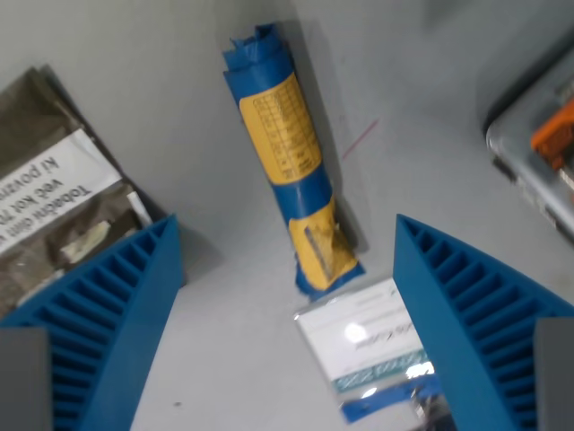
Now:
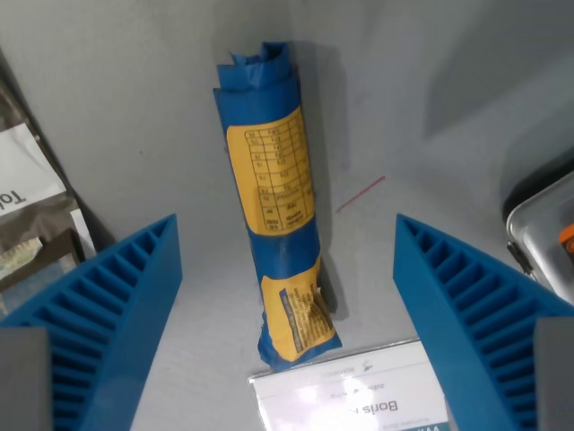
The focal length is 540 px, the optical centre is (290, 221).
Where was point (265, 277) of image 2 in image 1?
[290, 220]
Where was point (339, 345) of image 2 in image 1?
[363, 272]
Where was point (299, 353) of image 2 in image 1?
[329, 282]
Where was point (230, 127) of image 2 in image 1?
[241, 100]
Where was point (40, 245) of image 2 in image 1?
[108, 226]
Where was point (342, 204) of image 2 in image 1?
[346, 150]
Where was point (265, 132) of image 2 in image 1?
[268, 97]
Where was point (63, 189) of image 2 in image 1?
[119, 178]
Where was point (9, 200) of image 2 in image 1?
[78, 194]
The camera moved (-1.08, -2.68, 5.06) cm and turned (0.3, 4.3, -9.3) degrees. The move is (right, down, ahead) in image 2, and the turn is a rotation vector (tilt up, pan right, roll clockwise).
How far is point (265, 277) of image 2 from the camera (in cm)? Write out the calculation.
In image 1: (290, 220)
Lens distortion: small
Corrected for the turn = (290, 220) rotated by (-0.3, -4.3, 9.3) degrees = (250, 220)
Parallax in y = 220 - 277 = -57 px
Pixels from centre = 220 - 221 = -1 px
Depth = (focal length × move down - pixels from centre × move ahead) / parallax = (540 × (-2.68) - (-1) × 5.06) / (-57) = (-1447.2 - (-5.06)) / (-57) = -1442.14 / (-57) = 25.3 cm
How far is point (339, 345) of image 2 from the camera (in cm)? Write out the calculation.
In image 1: (363, 272)
Lens distortion: small
Corrected for the turn = (363, 272) rotated by (-0.3, -4.3, 9.3) degrees = (313, 282)
Parallax in y = 282 - 345 = -63 px
Pixels from centre = 282 - 221 = 61 px
Depth = (focal length × move down - pixels from centre × move ahead) / parallax = (540 × (-2.68) - 61 × 5.06) / (-63) = (-1447.2 - 308.66) / (-63) = -1755.86 / (-63) = 27.9 cm
